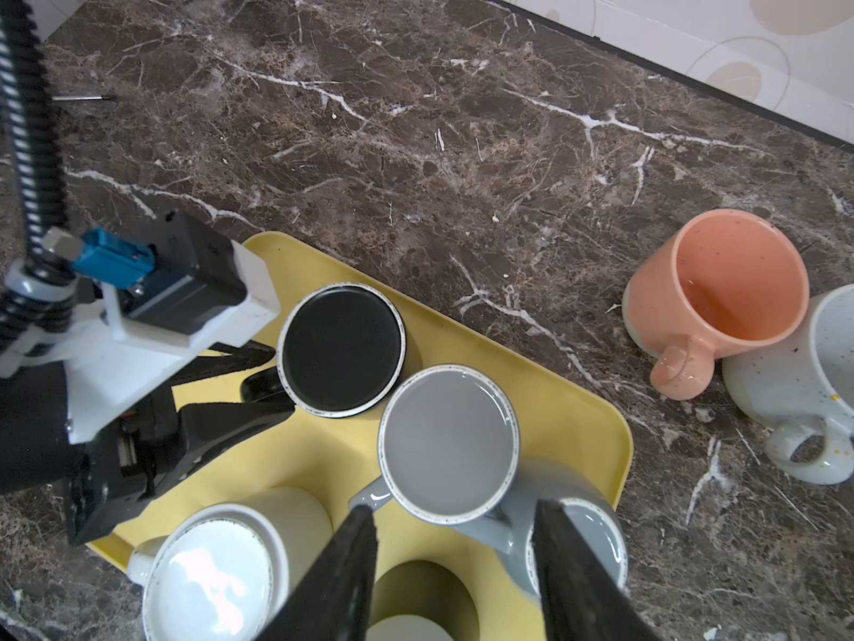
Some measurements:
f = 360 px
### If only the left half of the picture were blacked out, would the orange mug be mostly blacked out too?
no

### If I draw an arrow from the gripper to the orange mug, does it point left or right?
right

